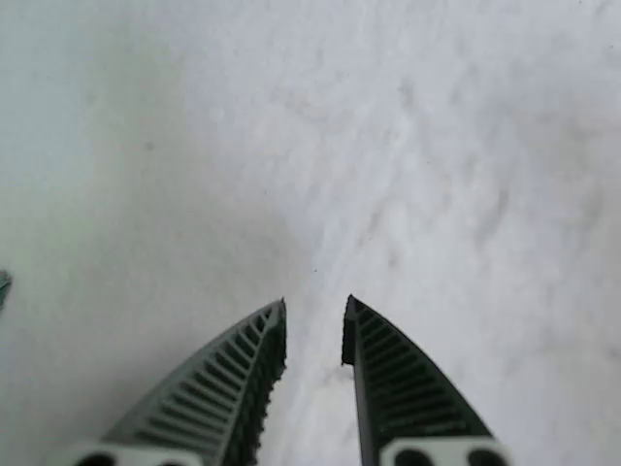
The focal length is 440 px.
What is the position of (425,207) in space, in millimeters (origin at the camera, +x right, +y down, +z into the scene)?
(44, -10, 168)

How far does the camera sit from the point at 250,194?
17.9cm

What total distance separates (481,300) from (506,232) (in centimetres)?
2.7

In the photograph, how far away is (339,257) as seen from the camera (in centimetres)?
17.1

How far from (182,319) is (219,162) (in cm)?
6.6

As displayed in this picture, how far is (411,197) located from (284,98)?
0.216 feet

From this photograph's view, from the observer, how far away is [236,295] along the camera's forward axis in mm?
176

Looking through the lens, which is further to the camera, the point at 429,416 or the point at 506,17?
the point at 506,17

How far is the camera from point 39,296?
189 millimetres

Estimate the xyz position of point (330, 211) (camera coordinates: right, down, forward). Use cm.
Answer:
(0.8, -0.9, 17.3)

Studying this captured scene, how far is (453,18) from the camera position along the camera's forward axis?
6.83 inches

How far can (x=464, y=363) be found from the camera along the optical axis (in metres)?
0.161

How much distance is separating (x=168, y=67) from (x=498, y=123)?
0.138 m

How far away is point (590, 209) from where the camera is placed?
159 mm

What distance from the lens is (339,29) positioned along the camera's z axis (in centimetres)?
18.0

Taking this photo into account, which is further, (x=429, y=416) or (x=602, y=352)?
(x=602, y=352)

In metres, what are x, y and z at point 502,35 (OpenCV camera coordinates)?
(0.074, -0.077, 0.170)

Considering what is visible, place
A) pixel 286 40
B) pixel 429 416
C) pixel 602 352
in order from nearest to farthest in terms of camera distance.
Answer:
1. pixel 429 416
2. pixel 602 352
3. pixel 286 40

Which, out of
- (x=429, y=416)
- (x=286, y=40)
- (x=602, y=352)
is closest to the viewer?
(x=429, y=416)

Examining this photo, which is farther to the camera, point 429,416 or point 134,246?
point 134,246

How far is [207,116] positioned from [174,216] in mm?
44

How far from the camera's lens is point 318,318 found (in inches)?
6.70

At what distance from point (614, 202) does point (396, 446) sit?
136 mm
